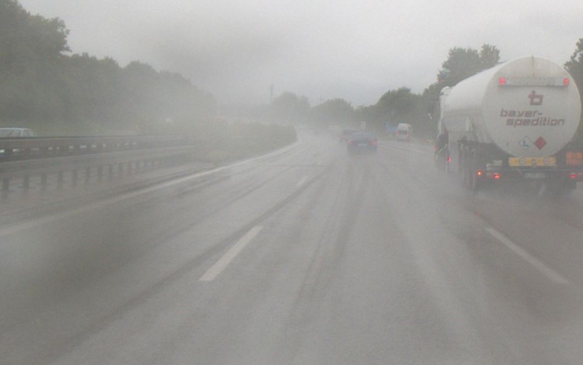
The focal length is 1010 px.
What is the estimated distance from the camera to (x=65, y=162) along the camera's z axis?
85.6 feet

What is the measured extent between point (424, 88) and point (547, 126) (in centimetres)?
298

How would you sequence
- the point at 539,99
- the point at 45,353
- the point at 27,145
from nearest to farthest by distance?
the point at 45,353, the point at 539,99, the point at 27,145

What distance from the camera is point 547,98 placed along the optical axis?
22624 millimetres

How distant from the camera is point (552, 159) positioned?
2281 cm

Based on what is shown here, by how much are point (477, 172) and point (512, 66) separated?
8.04 feet

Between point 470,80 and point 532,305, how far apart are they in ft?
16.7

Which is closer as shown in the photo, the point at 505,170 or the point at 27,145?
the point at 505,170

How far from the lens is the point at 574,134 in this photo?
22.7m

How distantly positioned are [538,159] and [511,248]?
6.75 feet

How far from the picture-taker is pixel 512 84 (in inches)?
889

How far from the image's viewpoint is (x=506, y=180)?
2240 centimetres

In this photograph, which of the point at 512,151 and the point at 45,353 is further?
the point at 512,151

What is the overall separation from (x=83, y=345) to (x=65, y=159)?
1918cm

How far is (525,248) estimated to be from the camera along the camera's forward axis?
901 inches

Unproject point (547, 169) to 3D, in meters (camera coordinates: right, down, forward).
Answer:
(5.90, -0.27, 22.83)

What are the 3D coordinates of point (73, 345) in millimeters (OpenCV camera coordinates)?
(-1607, 1152, 7785)

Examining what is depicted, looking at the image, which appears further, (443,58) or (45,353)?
(443,58)

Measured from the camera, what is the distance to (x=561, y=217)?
22728 mm

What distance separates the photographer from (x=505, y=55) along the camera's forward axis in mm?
22754

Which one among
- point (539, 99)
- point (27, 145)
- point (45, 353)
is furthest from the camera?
point (27, 145)

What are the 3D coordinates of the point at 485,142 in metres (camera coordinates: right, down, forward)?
(4.46, -0.88, 22.94)

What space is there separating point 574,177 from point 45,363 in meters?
17.5
